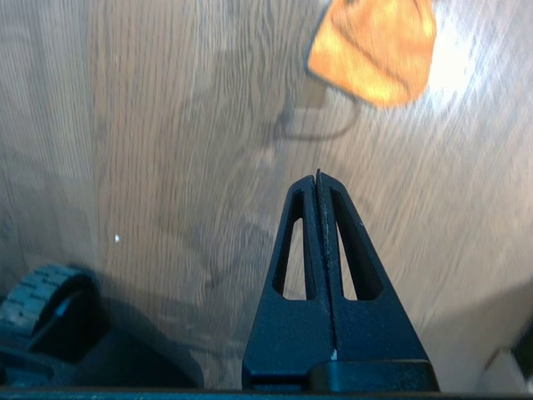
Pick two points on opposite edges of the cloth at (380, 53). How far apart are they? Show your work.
Real size ~ 12.7 cm
Endpoints: (309, 53), (432, 53)
Size in pixels = 432 - 309 = 123 px
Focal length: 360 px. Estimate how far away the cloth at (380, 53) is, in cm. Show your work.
Distance from the camera = focal length * real size / size in pixels = 360 * 12.7 / 123 = 37.2 cm
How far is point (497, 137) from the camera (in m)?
0.41
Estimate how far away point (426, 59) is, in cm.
35.4
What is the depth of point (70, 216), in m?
0.52
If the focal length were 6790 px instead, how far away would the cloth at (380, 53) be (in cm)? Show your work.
Distance from the camera = focal length * real size / size in pixels = 6790 * 12.7 / 123 = 701.1 cm
